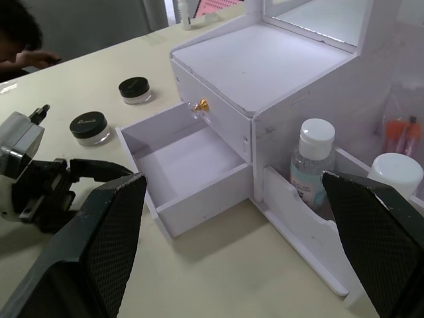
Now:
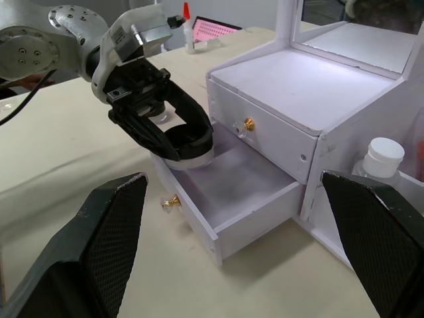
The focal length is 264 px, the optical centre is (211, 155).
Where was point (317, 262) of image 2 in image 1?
[266, 242]
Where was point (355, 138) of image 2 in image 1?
[302, 119]
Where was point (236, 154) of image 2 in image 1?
[206, 134]
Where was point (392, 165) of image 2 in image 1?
[322, 147]
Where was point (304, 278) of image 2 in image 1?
[250, 256]
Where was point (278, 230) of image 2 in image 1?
[236, 210]
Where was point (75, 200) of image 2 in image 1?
hidden
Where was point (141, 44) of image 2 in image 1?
moved
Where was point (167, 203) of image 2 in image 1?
hidden
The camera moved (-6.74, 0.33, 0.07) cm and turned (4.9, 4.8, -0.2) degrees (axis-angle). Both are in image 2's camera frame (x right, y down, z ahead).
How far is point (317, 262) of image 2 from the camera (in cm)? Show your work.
In image 1: (266, 242)
Lens distortion: small
Without the rotation = (266, 242) rotated by (-4.9, -4.8, 0.2) degrees = (244, 267)
Parallax in x = 244 − 317 = -73 px
Pixels from centre = 244 − 211 = 33 px
Depth = (focal length × move right − pixels from centre × move ahead) / parallax = (264 × (-6.74) − 33 × 0.07) / (-73) = (-1779.36 − 2.31) / (-73) = -1781.67 / (-73) = 24.4 cm
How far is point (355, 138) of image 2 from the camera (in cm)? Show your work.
In image 1: (302, 119)
Lens distortion: small
Without the rotation = (302, 119) rotated by (-4.9, -4.8, 0.2) degrees = (277, 143)
Parallax in x = 277 − 355 = -78 px
Pixels from centre = 277 − 211 = 66 px
Depth = (focal length × move right − pixels from centre × move ahead) / parallax = (264 × (-6.74) − 66 × 0.07) / (-78) = (-1779.36 − 4.62) / (-78) = -1783.98 / (-78) = 22.9 cm
